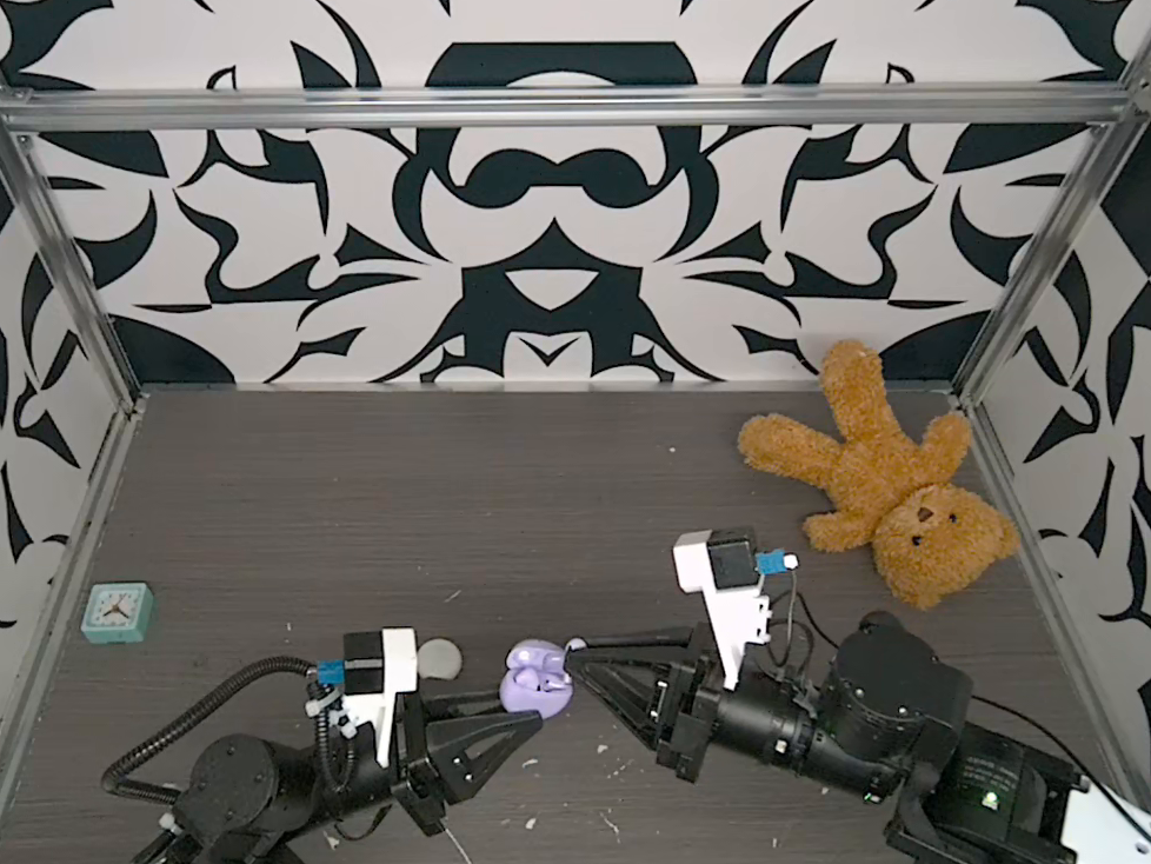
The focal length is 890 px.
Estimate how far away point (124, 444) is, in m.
1.222
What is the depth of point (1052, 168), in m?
1.028
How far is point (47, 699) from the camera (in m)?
0.959
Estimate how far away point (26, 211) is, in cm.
102.2
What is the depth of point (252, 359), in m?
1.259
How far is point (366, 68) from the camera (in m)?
0.938
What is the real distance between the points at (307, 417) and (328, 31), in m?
0.501
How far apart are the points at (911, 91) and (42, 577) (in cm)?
114.6
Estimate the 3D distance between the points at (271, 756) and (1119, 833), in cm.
47.7
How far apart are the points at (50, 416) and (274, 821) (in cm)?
76.0
